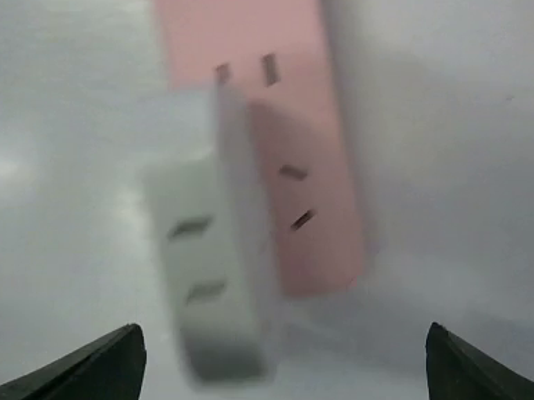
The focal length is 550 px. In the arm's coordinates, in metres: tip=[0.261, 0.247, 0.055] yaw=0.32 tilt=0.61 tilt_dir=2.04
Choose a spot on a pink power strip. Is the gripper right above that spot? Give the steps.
Pink power strip: pixel (240, 6)
Spot straight below the gripper: (301, 289)
Offset right in the image ≈ -0.012 m
Offset up in the image ≈ 0.087 m
Image right, in the arm's axes = (cos(yaw), sin(yaw)) = (cos(0.32), sin(0.32)) = (0.949, 0.315)
Image up, in the arm's axes = (-sin(yaw), cos(yaw)) = (-0.315, 0.949)
Move = offset right * image right + offset up * image up = -0.012 * (0.949, 0.315) + 0.087 * (-0.315, 0.949) = (-0.039, 0.079) m
New position = tip + move = (0.261, 0.247) + (-0.039, 0.079) = (0.222, 0.326) m
Distance to move = sqrt((-0.039)^2 + 0.079^2) = 0.088 m
Lined up (within 0.02 m)? 0.088 >= 0.02, so no
